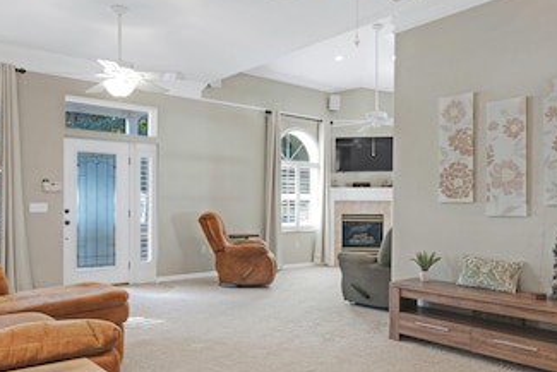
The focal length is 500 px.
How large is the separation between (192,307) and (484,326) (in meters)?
3.24

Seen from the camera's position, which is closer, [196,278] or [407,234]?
[407,234]

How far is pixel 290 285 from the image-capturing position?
725cm

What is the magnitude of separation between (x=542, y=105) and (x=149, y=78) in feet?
12.1

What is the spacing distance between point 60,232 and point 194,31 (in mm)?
3114

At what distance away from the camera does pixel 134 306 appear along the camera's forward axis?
5747 mm

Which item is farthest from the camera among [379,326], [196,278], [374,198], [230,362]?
[374,198]

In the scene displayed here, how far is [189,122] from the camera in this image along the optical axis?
26.2 ft

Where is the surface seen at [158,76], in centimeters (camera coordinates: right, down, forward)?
(-126, -113, 548)

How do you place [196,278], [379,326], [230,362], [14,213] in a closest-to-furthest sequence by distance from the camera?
[230,362] → [379,326] → [14,213] → [196,278]

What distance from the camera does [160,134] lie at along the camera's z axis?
7.64 m

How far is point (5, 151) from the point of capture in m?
6.10

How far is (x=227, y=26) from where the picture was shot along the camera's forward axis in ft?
18.1

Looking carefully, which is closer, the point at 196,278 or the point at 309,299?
the point at 309,299

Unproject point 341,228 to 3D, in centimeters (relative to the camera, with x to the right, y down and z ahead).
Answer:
(121, 84, 950)

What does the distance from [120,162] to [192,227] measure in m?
1.49

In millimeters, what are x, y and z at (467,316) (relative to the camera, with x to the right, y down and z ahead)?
(1542, 1071, 3991)

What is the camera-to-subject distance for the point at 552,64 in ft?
12.4

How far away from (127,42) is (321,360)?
4386mm

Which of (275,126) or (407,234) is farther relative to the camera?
(275,126)

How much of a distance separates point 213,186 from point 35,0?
3902 millimetres

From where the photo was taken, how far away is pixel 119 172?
7.30m

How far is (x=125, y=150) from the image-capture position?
24.1 ft
